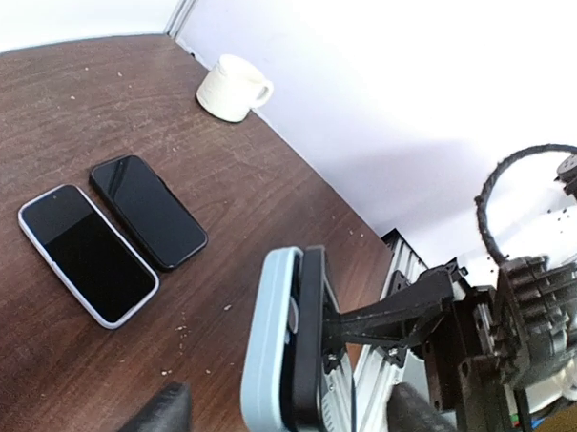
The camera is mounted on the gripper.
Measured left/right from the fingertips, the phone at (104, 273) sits 17.0 centimetres to the left.
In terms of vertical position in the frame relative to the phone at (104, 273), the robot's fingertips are further down.
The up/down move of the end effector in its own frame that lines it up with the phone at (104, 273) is 5.3 centimetres down.
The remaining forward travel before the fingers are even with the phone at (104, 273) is 16.1 centimetres.
